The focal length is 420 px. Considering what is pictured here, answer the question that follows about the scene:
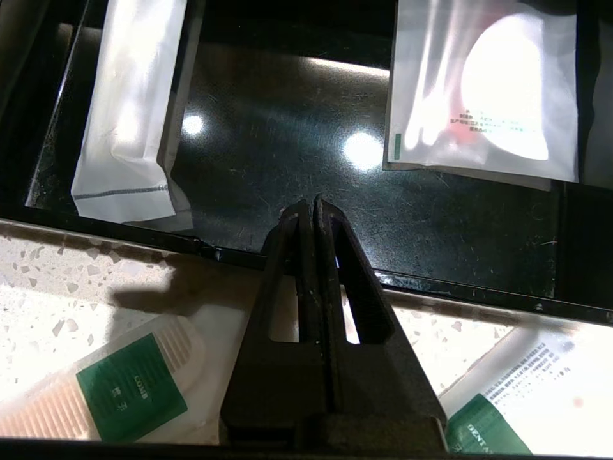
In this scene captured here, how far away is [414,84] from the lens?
6.97 inches

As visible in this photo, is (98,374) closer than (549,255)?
Yes

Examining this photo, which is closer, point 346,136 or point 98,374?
point 98,374

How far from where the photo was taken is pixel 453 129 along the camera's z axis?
17.2 centimetres

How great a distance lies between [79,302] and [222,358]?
2.11 inches

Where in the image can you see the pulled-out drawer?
(444, 294)

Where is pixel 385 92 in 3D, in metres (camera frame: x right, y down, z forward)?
(0.033, -0.058, 0.178)

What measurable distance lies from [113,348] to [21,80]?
10.3cm

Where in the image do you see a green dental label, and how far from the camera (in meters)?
[484, 429], 0.143 meters

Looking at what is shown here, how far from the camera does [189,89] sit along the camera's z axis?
0.169m

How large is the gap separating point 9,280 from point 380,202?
0.138m

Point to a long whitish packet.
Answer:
[135,115]

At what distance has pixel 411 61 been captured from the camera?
17.9 centimetres

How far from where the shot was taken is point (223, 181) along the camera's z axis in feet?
0.527

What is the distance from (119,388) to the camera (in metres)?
0.130

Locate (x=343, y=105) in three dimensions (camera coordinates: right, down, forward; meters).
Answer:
(0.015, -0.051, 0.173)

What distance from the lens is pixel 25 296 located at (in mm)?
138

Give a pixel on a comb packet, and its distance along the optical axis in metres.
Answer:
[125,389], 0.130 metres

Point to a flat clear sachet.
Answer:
(482, 96)

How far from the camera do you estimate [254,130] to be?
0.167m

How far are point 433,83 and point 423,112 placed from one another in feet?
0.045

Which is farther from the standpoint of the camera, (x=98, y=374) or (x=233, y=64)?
(x=233, y=64)
